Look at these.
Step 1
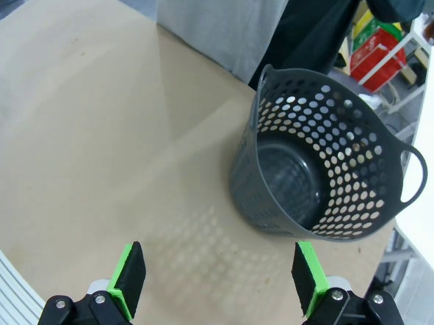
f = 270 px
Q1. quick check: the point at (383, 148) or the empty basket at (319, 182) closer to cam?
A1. the point at (383, 148)

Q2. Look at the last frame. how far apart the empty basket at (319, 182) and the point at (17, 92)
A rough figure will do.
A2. It's about 683 mm.

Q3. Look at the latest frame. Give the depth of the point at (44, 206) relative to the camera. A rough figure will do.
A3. I'd estimate 405 mm.

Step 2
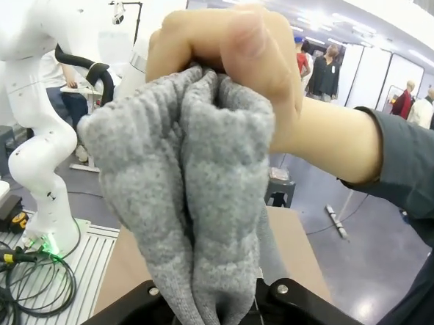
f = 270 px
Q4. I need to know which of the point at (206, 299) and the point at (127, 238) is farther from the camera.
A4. The point at (127, 238) is more distant.

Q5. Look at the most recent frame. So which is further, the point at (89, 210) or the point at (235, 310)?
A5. Probably the point at (89, 210).

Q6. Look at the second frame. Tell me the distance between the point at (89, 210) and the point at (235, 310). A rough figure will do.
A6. It's about 2254 mm.

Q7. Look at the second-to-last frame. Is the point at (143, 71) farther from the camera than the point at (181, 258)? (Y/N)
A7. Y

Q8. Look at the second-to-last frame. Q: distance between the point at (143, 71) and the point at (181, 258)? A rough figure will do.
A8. 386 mm

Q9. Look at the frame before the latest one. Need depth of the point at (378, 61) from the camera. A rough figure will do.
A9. 1747 mm from the camera.

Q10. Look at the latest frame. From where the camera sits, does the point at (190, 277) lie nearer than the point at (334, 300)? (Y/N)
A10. Y

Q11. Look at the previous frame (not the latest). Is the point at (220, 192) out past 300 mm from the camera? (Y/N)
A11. Y

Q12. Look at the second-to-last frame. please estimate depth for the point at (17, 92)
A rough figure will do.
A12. It's about 460 mm away.

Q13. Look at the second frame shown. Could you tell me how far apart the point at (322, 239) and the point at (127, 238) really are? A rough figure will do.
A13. 1932 mm or so.

